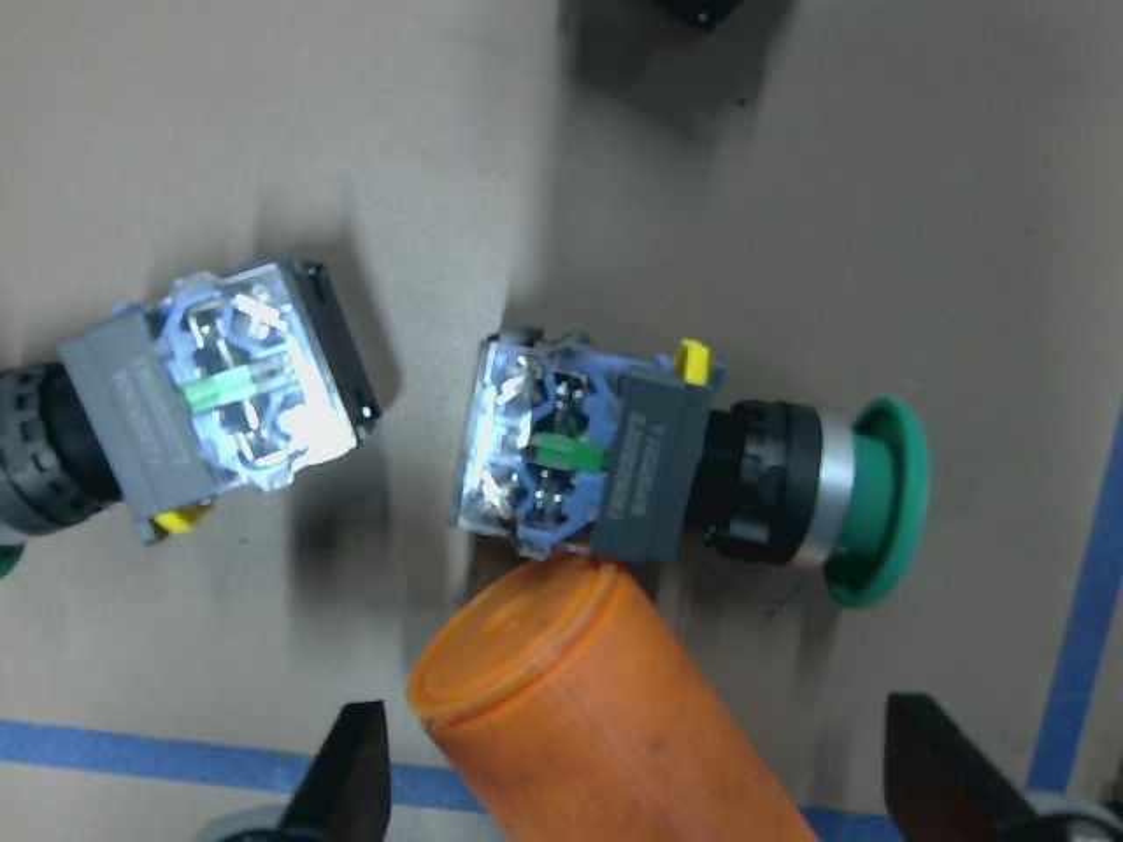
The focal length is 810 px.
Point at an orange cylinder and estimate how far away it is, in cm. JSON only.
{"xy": [567, 702], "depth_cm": 13.1}
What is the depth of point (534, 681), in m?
0.130
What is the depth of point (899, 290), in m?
0.162
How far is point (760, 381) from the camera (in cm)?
16.5
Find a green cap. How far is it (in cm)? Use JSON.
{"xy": [886, 513], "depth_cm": 14.1}
